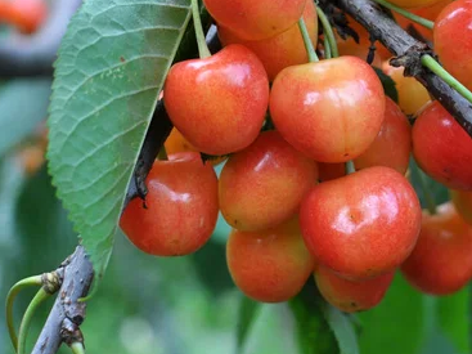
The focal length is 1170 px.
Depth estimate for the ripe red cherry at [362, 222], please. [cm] About 22.8 cm.
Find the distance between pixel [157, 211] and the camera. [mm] About 236 mm.
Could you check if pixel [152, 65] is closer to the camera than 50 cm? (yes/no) Yes.
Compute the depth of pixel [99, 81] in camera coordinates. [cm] About 22.3 cm.
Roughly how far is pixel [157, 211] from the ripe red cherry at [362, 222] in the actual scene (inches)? About 1.7 in.
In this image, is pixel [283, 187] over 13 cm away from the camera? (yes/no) Yes.
